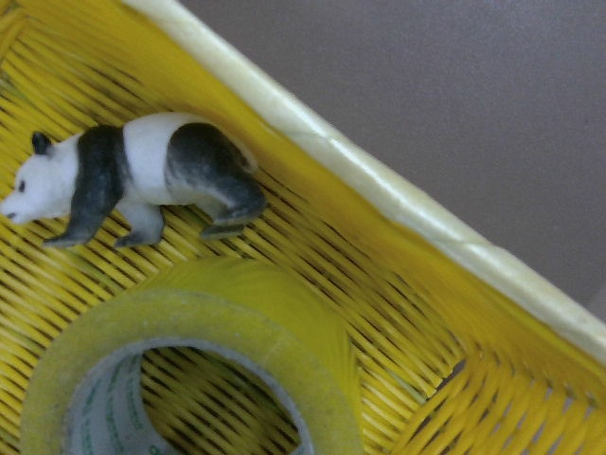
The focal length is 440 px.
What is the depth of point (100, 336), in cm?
13.3
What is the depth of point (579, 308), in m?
0.109
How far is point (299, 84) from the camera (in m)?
0.173
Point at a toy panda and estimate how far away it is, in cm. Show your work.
Location: (165, 158)
Edges: (14, 191), (256, 169)
Span in pixels = √((256 − 14)² + (191 − 169)²) = 243 px
Actual span ≈ 8.1 cm
Depth = focal length × actual span ÷ span in pixels = 440 × 8.1 ÷ 243 = 14.7 cm
